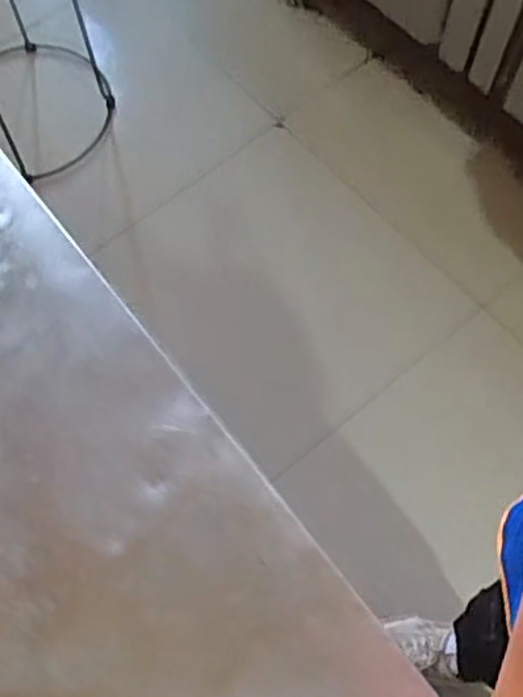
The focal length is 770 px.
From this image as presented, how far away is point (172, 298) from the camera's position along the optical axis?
158.9cm

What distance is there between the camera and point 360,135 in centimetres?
175.0

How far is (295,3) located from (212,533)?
1.51 m

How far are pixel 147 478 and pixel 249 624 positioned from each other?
0.453 ft

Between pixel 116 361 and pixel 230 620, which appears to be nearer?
pixel 230 620

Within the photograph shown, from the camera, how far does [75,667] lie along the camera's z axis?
55.9 cm

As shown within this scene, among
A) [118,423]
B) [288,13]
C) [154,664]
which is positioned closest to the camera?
[154,664]

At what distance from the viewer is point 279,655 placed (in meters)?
0.57

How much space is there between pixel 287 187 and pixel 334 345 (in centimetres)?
33.4

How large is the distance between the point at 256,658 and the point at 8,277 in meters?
0.39

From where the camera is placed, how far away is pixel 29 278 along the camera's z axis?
0.69 m

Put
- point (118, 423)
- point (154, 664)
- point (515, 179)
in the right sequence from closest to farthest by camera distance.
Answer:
1. point (154, 664)
2. point (118, 423)
3. point (515, 179)

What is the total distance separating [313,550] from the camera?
1.951ft

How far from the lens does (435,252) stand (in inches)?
61.14

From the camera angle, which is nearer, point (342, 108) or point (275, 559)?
point (275, 559)

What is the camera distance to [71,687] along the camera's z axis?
1.821ft

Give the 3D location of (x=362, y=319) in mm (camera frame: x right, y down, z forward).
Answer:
(202, -57, 1581)

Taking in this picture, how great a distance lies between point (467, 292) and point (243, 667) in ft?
3.63

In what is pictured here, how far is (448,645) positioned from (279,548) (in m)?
0.66

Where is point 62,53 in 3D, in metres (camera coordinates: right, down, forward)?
(-0.435, -0.643, 1.696)

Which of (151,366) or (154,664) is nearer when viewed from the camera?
(154,664)

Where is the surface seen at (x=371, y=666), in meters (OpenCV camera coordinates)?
(0.081, 0.234, 0.564)

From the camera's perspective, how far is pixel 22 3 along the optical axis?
1640 millimetres
